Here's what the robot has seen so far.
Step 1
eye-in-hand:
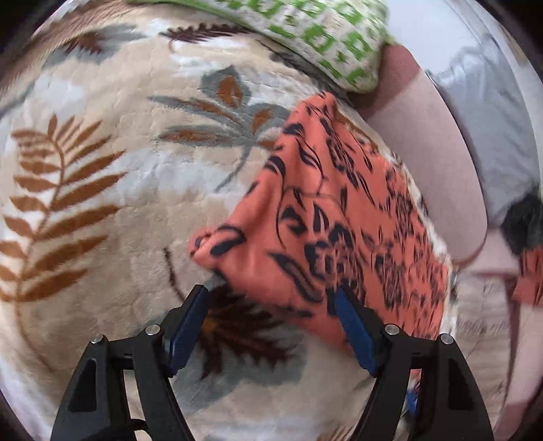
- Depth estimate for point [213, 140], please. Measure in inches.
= 6.1
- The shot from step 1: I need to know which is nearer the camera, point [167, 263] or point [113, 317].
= point [113, 317]
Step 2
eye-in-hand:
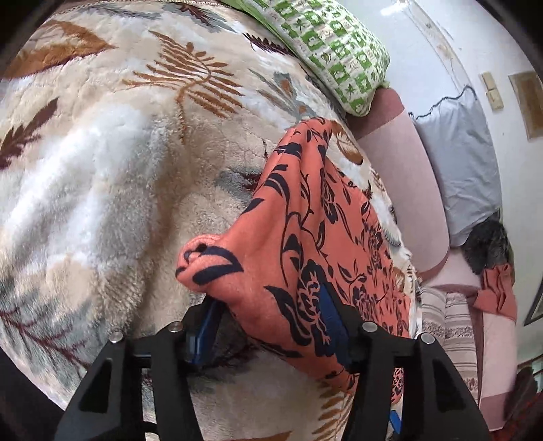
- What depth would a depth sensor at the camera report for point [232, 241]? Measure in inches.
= 3.5
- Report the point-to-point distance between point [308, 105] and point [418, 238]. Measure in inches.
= 24.9
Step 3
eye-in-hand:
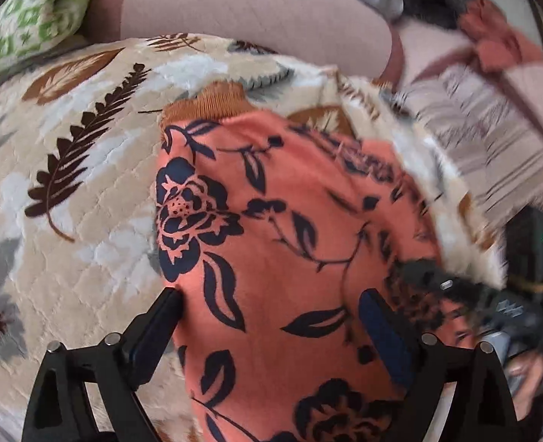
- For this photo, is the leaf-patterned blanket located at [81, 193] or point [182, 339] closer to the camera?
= point [182, 339]
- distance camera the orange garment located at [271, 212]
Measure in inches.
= 5.1
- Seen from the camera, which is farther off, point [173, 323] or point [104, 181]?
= point [104, 181]
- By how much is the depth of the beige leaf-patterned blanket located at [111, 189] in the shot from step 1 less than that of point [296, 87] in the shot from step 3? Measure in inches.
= 7.8
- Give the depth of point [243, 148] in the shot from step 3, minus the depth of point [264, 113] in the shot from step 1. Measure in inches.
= -1.9
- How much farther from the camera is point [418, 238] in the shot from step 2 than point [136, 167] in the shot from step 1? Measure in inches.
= 20.7
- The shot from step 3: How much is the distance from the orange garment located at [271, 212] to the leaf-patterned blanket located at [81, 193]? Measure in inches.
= 5.7
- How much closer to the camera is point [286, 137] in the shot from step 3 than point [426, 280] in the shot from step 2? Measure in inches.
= 22.5
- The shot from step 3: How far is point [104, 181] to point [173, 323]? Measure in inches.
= 5.0
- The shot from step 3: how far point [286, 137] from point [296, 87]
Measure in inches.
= 7.7
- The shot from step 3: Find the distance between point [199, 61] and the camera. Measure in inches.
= 10.2
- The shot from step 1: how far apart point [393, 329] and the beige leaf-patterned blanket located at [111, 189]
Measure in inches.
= 6.7
